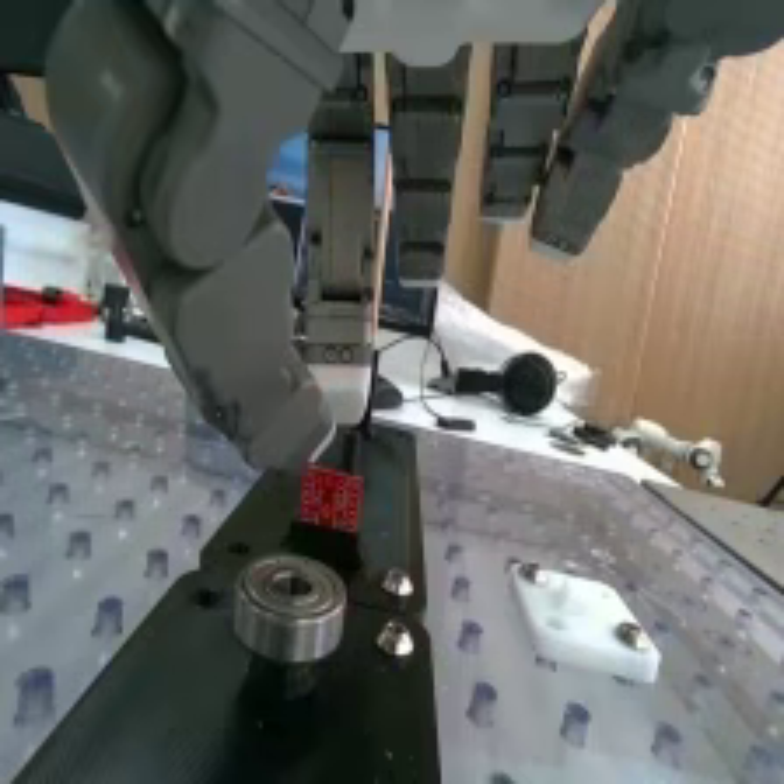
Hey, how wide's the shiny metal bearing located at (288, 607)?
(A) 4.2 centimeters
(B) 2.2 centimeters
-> (B)
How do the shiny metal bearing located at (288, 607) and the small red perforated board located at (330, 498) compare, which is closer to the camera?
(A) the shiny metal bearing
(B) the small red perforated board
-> (A)
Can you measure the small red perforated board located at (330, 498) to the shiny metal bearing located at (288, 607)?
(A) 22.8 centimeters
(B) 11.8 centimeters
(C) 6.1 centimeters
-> (C)
